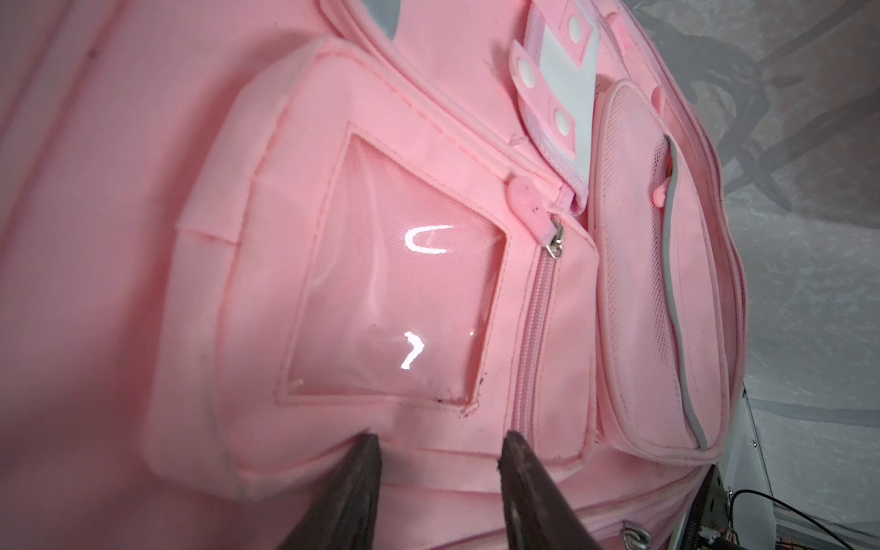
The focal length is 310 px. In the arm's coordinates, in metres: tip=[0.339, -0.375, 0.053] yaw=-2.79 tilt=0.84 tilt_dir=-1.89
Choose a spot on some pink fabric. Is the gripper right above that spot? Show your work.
Pink fabric: pixel (249, 168)
Going straight down, the gripper lands at: (422, 439)
Error right in the image ≈ -0.055 m
Error up in the image ≈ 0.067 m
Image right, in the arm's axes = (cos(yaw), sin(yaw)) = (cos(-2.79), sin(-2.79)) = (-0.939, -0.344)
Image up, in the arm's axes = (-sin(yaw), cos(yaw)) = (0.344, -0.939)
Move = error right · image right + error up · image up = -0.055 · (-0.939, -0.344) + 0.067 · (0.344, -0.939) = (0.075, -0.044) m
Goal = tip + move = (0.339, -0.375) + (0.075, -0.044) = (0.414, -0.419) m
Distance to move = √(0.075² + (-0.044)²) = 0.087 m
Lined up (within 0.02 m)? 0.087 ≥ 0.02, so no
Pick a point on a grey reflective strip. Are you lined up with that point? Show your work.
Grey reflective strip: pixel (673, 180)
Going straight down, the gripper lands at: (422, 439)
Error right in the image ≈ 0.198 m
Error up in the image ≈ 0.129 m
Image right, in the arm's axes = (cos(yaw), sin(yaw)) = (cos(-2.79), sin(-2.79)) = (-0.939, -0.344)
Image up, in the arm's axes = (-sin(yaw), cos(yaw)) = (0.344, -0.939)
Move = error right · image right + error up · image up = 0.198 · (-0.939, -0.344) + 0.129 · (0.344, -0.939) = (-0.142, -0.189) m
Goal = tip + move = (0.339, -0.375) + (-0.142, -0.189) = (0.197, -0.564) m
Distance to move = √((-0.142)² + (-0.189)²) = 0.236 m
Lined up (within 0.02 m)? 0.236 ≥ 0.02, so no
